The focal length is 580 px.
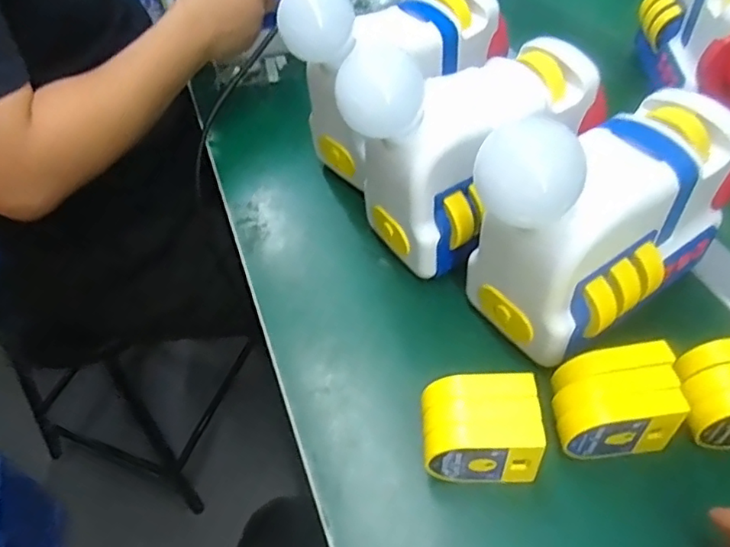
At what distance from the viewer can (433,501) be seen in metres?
0.57

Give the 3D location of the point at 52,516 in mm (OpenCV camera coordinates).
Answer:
(-545, 424, 1005)

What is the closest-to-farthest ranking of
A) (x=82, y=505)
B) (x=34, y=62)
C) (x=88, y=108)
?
(x=88, y=108) < (x=34, y=62) < (x=82, y=505)

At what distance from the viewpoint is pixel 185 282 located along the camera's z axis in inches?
30.48

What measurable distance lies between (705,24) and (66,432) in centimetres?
125.9

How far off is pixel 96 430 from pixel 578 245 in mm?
1144

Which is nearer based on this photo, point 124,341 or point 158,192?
point 158,192

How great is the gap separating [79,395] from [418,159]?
3.459ft

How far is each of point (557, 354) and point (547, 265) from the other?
0.08 meters

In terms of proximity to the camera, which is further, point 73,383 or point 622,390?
point 73,383

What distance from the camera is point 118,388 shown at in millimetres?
1215

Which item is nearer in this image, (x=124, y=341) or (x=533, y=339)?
(x=533, y=339)

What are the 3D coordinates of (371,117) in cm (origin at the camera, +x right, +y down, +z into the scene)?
(0.4, -10.5, 38.6)

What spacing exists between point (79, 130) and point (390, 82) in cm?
32.1

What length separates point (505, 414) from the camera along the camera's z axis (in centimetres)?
36.3

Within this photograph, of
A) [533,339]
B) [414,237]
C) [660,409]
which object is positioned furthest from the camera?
[414,237]

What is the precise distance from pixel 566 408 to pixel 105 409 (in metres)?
1.09

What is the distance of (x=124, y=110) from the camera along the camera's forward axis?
21.97 inches

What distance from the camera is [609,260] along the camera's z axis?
378mm

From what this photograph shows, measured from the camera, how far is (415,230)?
45.0 cm

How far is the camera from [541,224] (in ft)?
1.09

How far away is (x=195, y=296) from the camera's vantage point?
0.78m

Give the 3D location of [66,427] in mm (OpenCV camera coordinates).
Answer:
(-611, 315, 1181)
